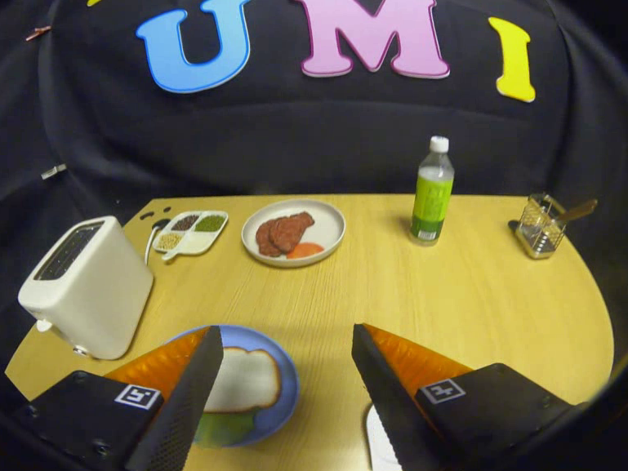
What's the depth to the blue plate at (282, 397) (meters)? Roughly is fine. Approximately 0.25 meters
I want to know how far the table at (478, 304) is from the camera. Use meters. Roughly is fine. Approximately 0.34 meters
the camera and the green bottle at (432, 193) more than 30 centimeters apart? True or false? True
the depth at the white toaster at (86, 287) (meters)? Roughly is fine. Approximately 0.24 meters
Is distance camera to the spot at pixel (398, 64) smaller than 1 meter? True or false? True
